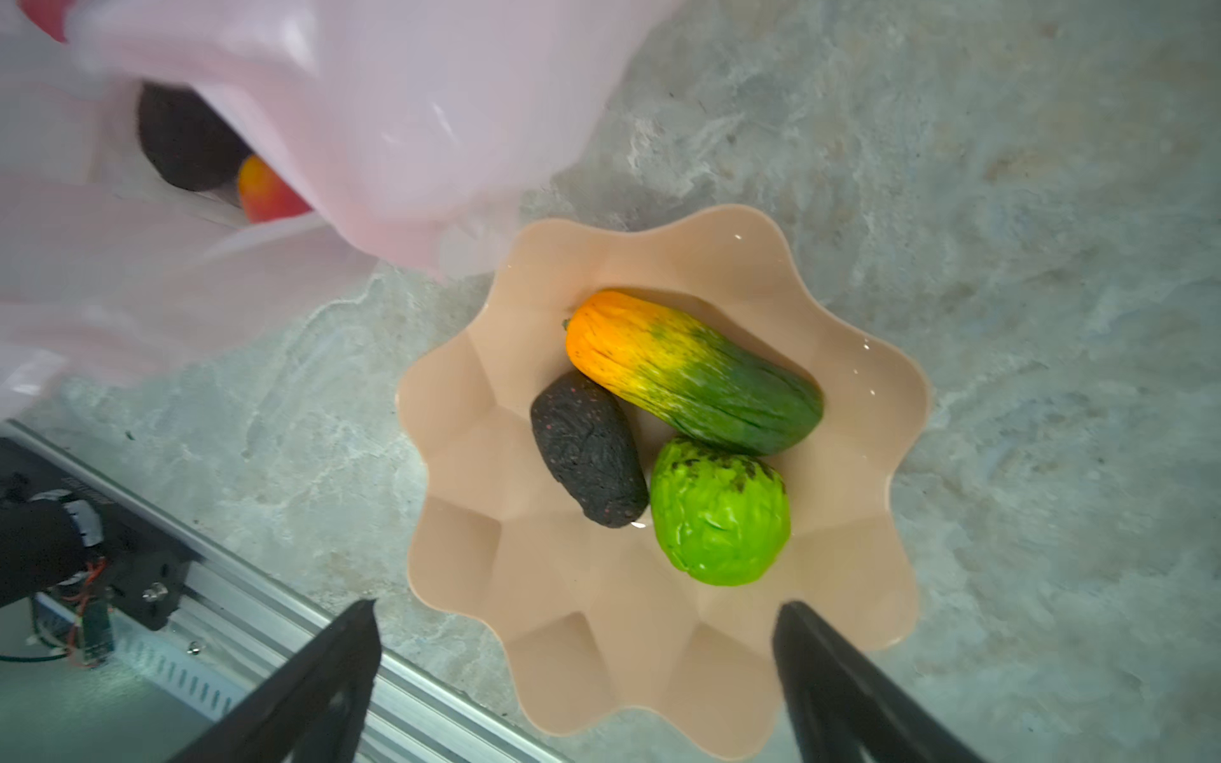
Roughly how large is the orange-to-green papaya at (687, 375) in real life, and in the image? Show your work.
True size ~ 12.3 cm
Edges: (575, 313), (802, 438)
Size in the image = sqrt((802 - 575)**2 + (438 - 313)**2) = 259 px
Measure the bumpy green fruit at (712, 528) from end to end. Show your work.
True size ~ 5.9 cm
Edges: (697, 579), (736, 454)
Size in the image = sqrt((736 - 697)**2 + (579 - 454)**2) = 131 px
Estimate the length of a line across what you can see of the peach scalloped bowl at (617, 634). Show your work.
True size ~ 23.2 cm
Edges: (503, 644), (832, 314)
Size in the image = sqrt((832 - 503)**2 + (644 - 314)**2) = 466 px
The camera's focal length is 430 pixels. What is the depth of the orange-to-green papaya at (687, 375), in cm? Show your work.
Depth = focal length * true size / size in the image = 430 * 12.3 / 259 = 20.4 cm
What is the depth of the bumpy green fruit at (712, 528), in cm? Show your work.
Depth = focal length * true size / size in the image = 430 * 5.9 / 131 = 19.4 cm
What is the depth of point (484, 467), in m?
0.252
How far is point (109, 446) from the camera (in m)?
0.340
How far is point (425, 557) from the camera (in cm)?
23.0
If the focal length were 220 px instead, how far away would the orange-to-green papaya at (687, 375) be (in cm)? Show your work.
Depth = focal length * true size / size in the image = 220 * 12.3 / 259 = 10.4 cm
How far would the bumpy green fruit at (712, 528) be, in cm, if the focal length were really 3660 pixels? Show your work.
Depth = focal length * true size / size in the image = 3660 * 5.9 / 131 = 164.8 cm
